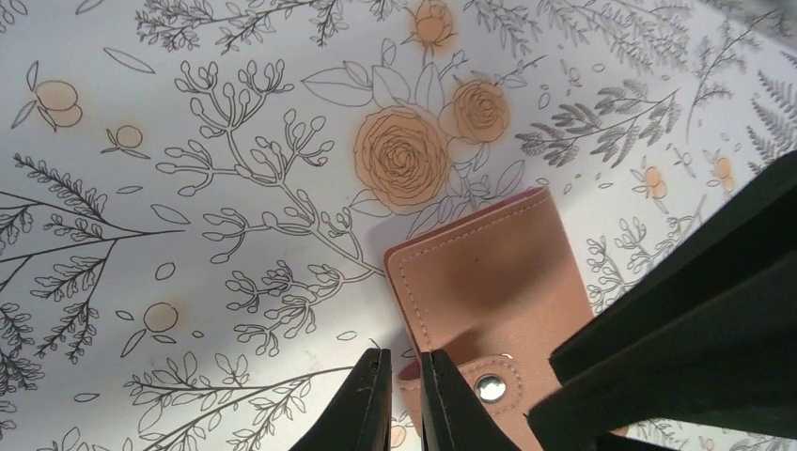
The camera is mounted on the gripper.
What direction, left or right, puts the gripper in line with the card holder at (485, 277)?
Right
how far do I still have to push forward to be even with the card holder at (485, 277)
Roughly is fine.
5 cm
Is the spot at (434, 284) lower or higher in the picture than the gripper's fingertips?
Higher
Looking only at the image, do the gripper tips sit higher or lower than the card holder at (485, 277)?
Lower
